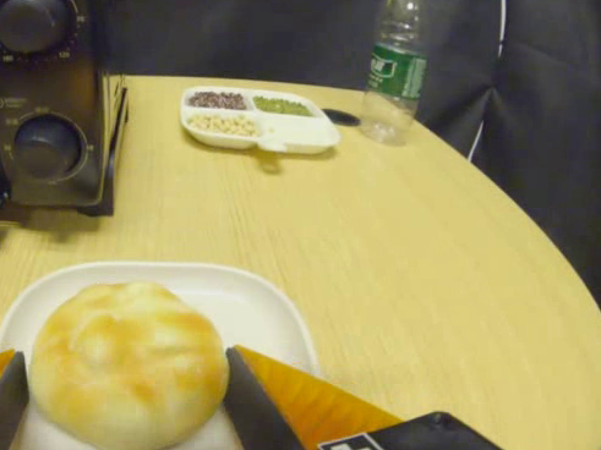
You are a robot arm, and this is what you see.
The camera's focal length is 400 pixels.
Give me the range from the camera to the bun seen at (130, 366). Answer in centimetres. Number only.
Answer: 11
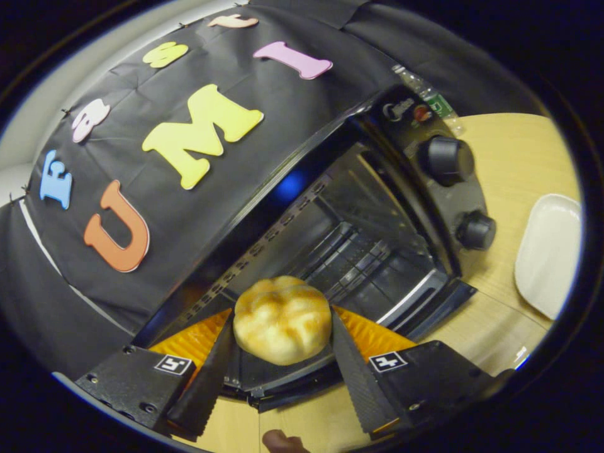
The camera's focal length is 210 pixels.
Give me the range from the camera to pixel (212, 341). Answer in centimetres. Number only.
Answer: 9
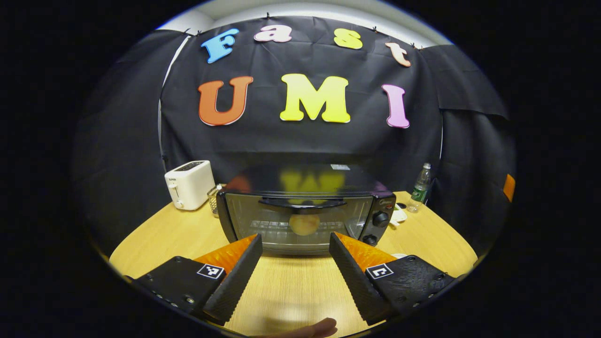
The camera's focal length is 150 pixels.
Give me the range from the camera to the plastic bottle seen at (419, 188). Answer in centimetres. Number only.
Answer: 39
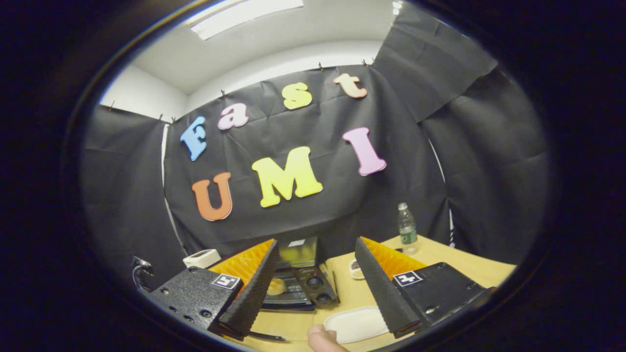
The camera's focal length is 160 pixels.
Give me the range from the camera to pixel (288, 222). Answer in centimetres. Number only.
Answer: 78
